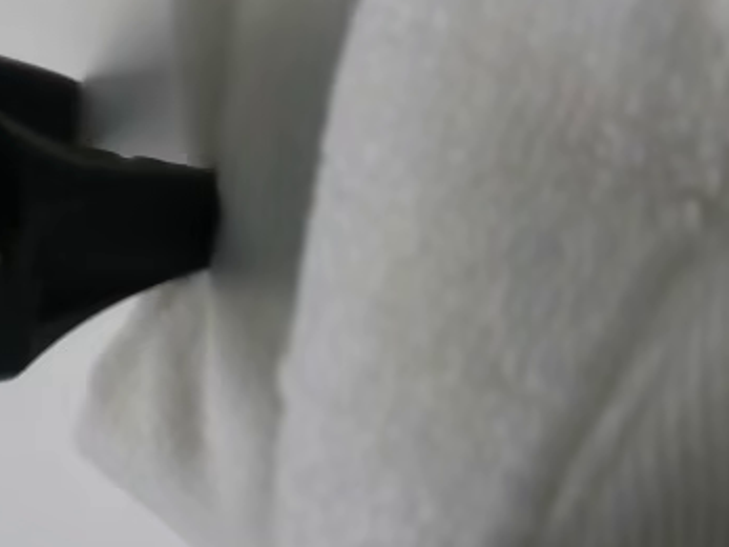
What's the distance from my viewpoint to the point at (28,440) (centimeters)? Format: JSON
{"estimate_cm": 34.0}
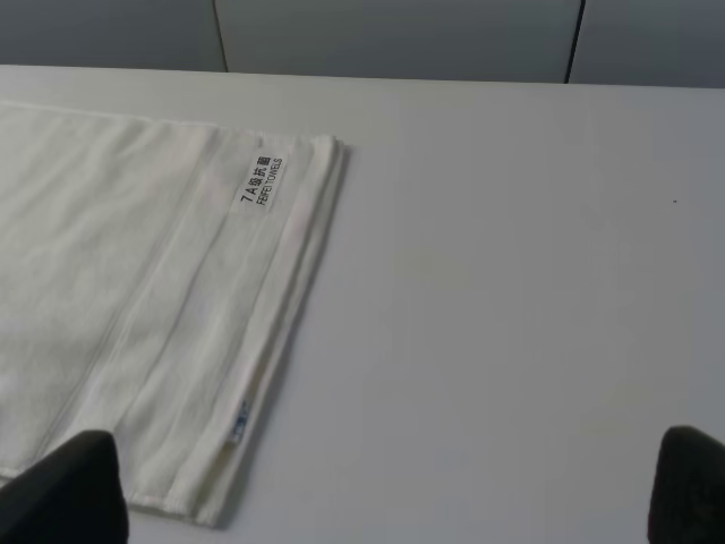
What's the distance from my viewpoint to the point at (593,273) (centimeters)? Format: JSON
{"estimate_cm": 47.8}
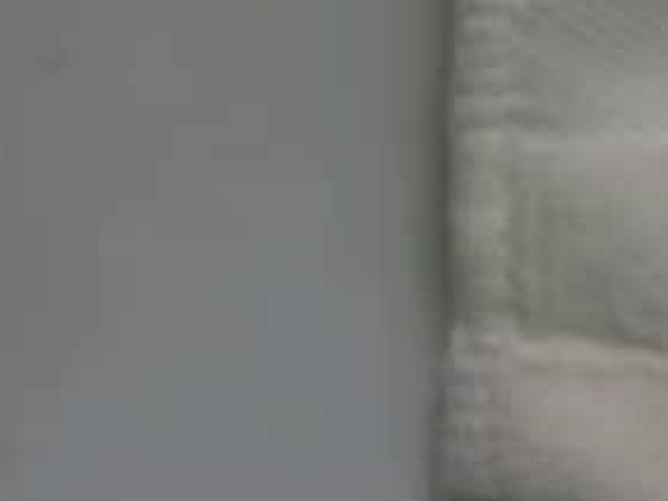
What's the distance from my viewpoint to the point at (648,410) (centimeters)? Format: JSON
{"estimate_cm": 12.9}
